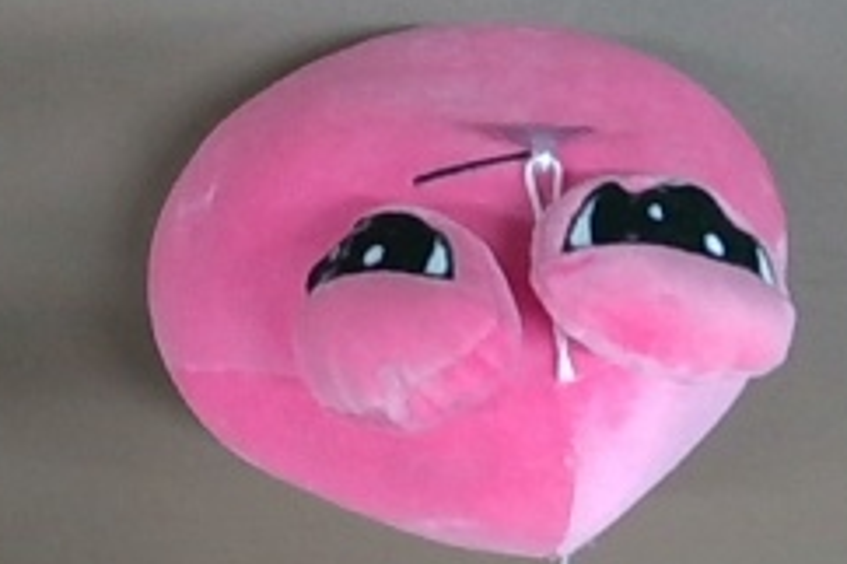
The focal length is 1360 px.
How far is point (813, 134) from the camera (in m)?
0.463
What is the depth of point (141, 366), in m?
0.478
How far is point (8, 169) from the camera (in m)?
0.458
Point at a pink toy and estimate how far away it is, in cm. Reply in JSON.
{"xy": [467, 285], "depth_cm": 29.0}
